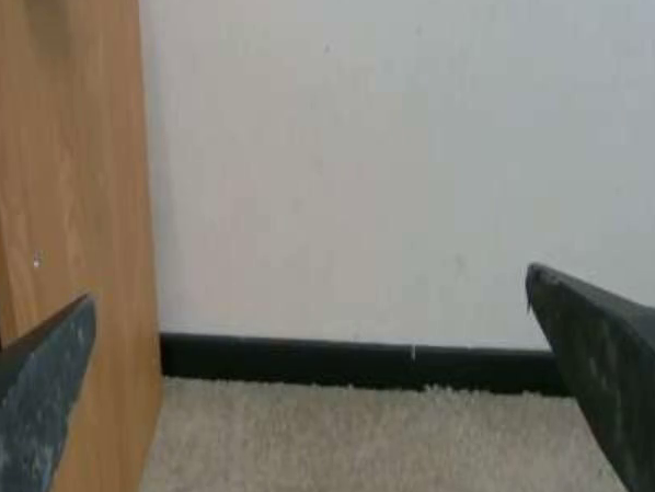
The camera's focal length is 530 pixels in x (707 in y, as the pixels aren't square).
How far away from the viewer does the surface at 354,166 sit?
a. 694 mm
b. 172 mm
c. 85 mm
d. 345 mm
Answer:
a.
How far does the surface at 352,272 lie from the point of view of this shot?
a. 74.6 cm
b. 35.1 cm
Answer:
a.
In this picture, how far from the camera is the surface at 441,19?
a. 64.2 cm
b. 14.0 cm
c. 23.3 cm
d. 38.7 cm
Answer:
a.
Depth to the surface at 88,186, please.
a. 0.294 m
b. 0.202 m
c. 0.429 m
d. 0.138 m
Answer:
c.
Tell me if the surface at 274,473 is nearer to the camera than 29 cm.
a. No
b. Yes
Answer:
a.
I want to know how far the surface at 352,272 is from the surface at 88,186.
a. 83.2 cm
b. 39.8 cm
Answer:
b.
